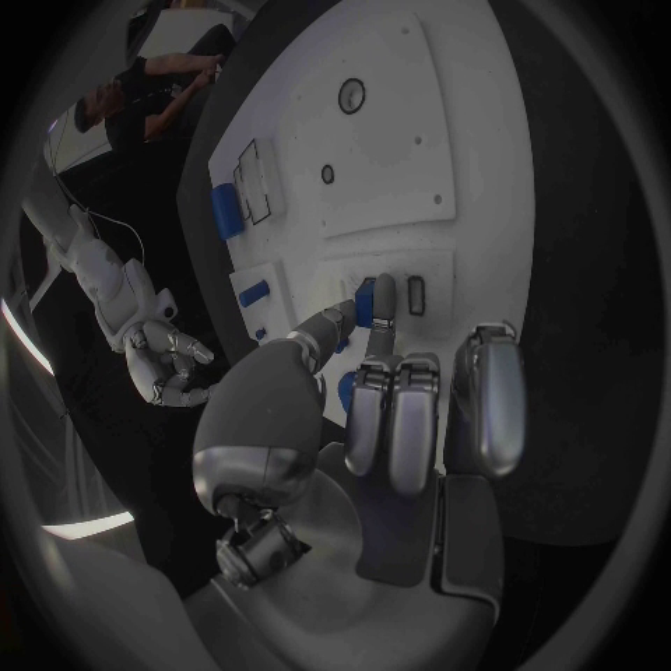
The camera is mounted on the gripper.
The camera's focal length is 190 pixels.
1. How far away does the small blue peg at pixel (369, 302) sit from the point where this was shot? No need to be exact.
13 centimetres.
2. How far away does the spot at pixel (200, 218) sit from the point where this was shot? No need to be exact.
35 centimetres.
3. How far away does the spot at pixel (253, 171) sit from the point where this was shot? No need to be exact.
16 centimetres.
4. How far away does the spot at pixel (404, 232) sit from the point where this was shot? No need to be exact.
12 centimetres.
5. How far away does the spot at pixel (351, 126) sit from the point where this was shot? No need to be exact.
10 centimetres.
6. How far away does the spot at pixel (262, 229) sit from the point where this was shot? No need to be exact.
22 centimetres.
